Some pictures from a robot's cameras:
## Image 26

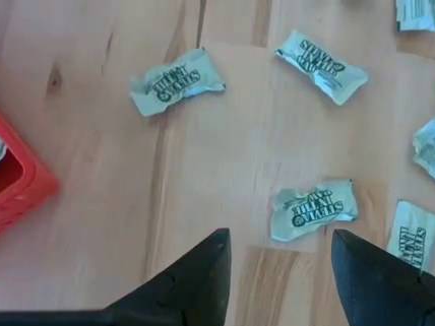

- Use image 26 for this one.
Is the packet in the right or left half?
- right
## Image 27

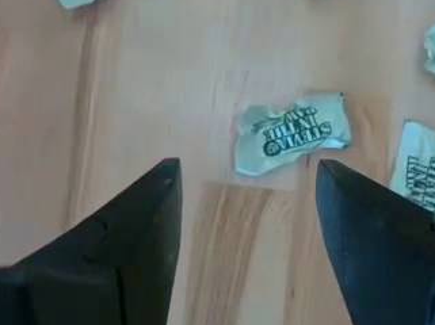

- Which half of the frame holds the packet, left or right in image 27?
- right
